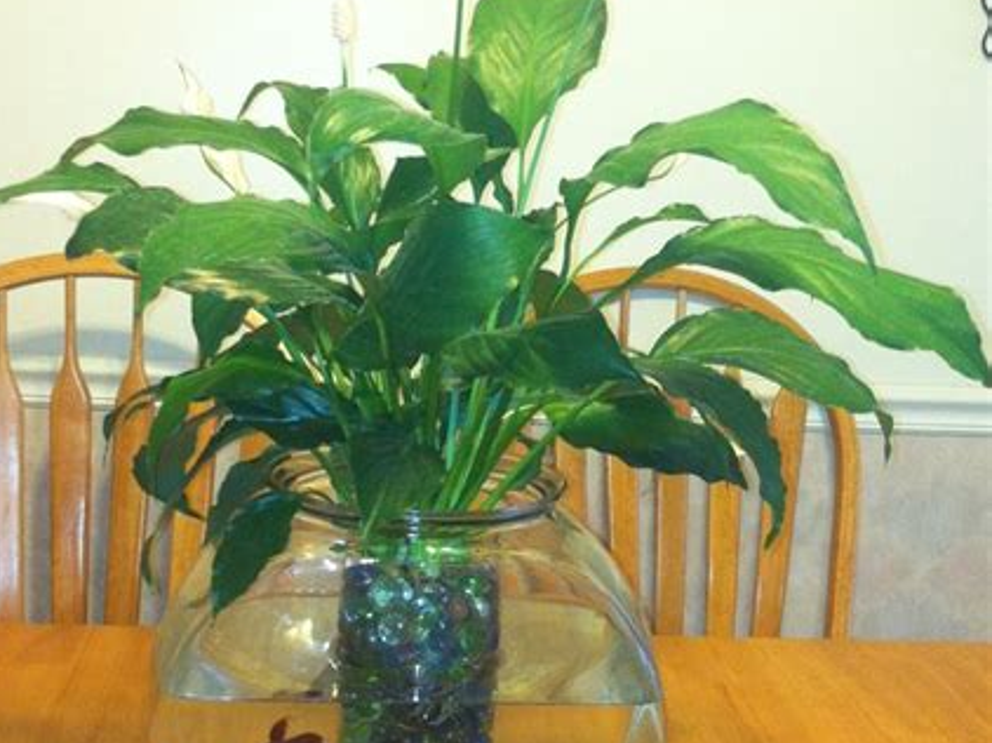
Of the green leaf at pixel (746, 154) and the chair spindle at pixel (671, 534), which sits deeper in the scene? Answer in JSON.
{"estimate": "chair spindle"}
Confirm or deny: the chair spindle at pixel (671, 534) is wider than 0.15 feet. Answer in JSON.
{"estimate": false}
The glass rim of bowl — depth (feet)? Answer in JSON.
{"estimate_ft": 4}
